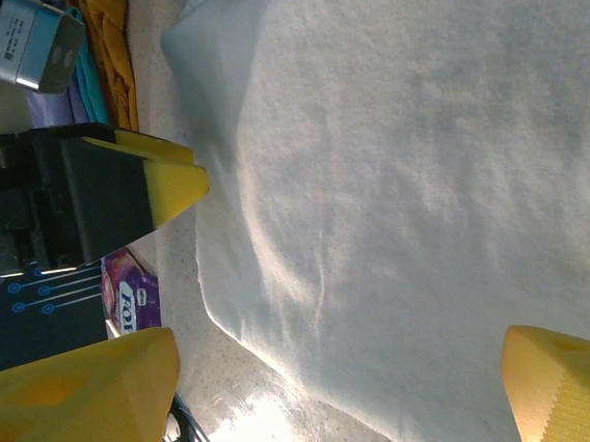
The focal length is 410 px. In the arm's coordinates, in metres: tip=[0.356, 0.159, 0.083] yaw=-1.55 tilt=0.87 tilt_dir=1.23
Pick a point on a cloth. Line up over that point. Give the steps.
Cloth: pixel (367, 281)
Going straight down, the gripper lands at: (476, 278)
Gap right in the image ≈ -0.039 m
Gap up in the image ≈ -0.009 m
Image right, in the arm's axes = (cos(yaw), sin(yaw)) = (cos(-1.55), sin(-1.55)) = (0.021, -1.000)
Image up, in the arm's axes = (-sin(yaw), cos(yaw)) = (1.000, 0.021)
Move = gap right × image right + gap up × image up = -0.039 × (0.021, -1.000) + (-0.009) × (1.000, 0.021) = (-0.010, 0.039) m
Goal = tip + move = (0.356, 0.159) + (-0.010, 0.039) = (0.346, 0.198) m
Length of the move = √((-0.010)² + 0.039²) = 0.040 m
Lined up to begin with (within 0.02 m)? 0.040 ≥ 0.02, so no
